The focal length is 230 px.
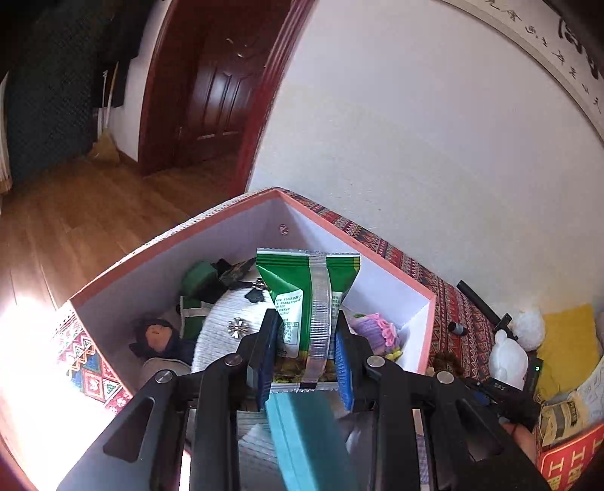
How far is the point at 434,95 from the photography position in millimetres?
443

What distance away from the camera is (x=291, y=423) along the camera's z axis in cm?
13.8

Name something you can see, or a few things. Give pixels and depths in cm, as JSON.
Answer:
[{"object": "small dark doll", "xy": [158, 335], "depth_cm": 21.1}, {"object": "teal box", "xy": [305, 434], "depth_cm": 13.3}, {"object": "purple crochet toy", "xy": [375, 326], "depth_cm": 30.4}, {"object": "salmon-rimmed box", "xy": [211, 223], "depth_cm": 29.6}, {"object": "green snack packet", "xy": [298, 275], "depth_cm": 10.8}]

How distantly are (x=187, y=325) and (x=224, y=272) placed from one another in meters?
0.096

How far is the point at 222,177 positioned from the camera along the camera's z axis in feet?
4.895

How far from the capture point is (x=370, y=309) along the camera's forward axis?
1.184 feet

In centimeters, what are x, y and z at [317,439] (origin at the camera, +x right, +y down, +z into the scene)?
(1.2, 13.7, 13.3)

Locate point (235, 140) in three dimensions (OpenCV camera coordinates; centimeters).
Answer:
(-57.2, -98.1, 177.6)

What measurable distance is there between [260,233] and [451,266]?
0.607 metres

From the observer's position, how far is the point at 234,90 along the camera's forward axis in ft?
4.489

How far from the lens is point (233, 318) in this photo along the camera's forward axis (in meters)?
0.234

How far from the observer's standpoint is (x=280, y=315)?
0.105 m

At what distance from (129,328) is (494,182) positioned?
33.95 inches

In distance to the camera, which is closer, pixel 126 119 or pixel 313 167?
pixel 313 167

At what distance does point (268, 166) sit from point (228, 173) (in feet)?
3.079

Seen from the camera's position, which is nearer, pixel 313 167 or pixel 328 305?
pixel 328 305

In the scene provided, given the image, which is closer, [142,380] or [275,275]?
[275,275]

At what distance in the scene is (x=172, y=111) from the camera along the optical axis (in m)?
1.079
